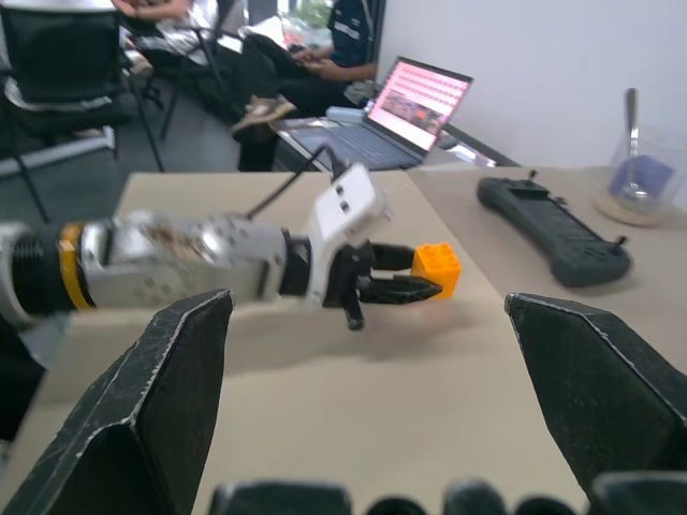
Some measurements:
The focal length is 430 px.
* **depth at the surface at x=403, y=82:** 1202 mm
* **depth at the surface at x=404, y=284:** 351 mm
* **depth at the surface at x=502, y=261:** 466 mm
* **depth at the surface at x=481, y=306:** 397 mm
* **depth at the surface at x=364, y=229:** 297 mm
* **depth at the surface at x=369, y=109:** 1273 mm
